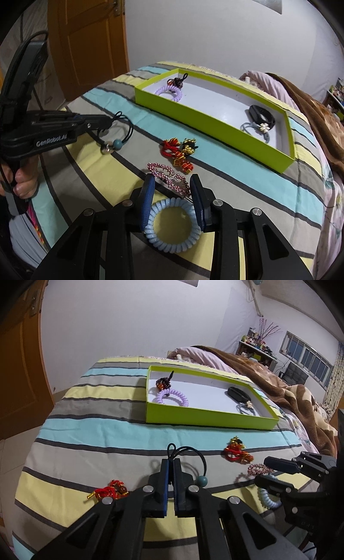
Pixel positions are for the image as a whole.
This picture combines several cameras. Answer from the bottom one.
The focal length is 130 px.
* **deeper of the brown blanket @ (279, 383) and the teal bead @ (201, 481):** The brown blanket.
* **front-most of the lime green box @ (204, 418), the spot at pixel (113, 442):** The spot at pixel (113, 442).
* **shallower of the dark beaded ornament @ (163, 383) and the spot at pixel (185, 541):** The spot at pixel (185, 541).
* **camera depth of the spot at pixel (176, 382):** 0.29 metres.
* **Distance (the spot at pixel (113, 442), the dark beaded ornament @ (163, 383)):** 0.14 metres.
